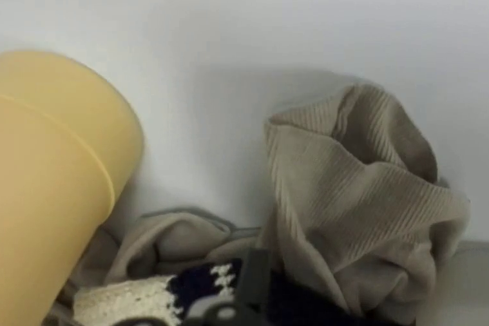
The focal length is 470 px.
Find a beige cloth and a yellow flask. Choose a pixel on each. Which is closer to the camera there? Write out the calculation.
Beige cloth: pixel (354, 192), depth: about 26.2 cm
Yellow flask: pixel (6, 218), depth: about 19.7 cm
Comparison: 19.7 < 26.2
Closer to the camera: yellow flask
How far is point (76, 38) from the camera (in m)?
0.242
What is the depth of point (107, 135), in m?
0.247
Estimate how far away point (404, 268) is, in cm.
29.2
